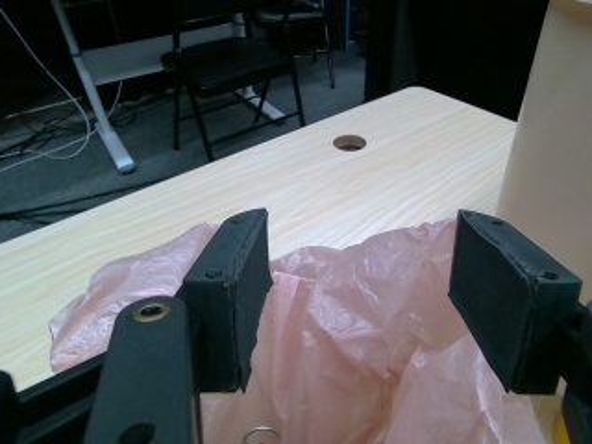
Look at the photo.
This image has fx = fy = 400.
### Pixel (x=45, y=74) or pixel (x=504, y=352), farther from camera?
pixel (x=45, y=74)

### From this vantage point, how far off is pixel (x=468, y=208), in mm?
464

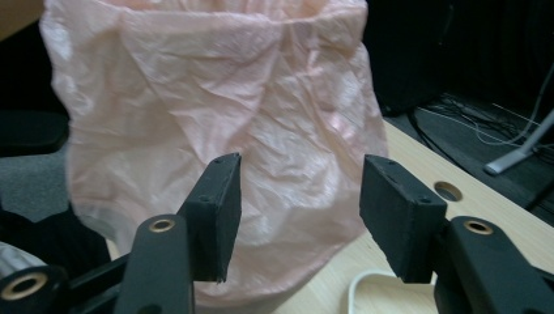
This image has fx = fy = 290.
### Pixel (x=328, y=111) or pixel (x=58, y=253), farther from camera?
pixel (x=58, y=253)

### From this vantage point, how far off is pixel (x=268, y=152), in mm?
166

